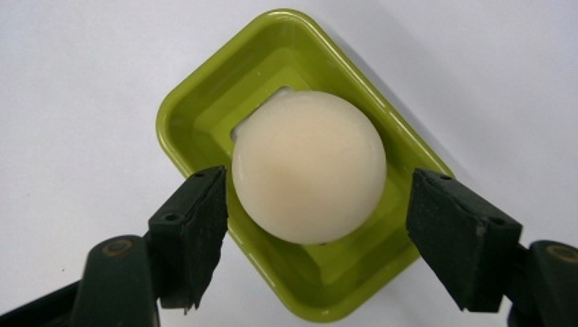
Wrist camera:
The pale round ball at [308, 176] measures 6 cm across.
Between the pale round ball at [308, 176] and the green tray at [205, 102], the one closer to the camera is the pale round ball.
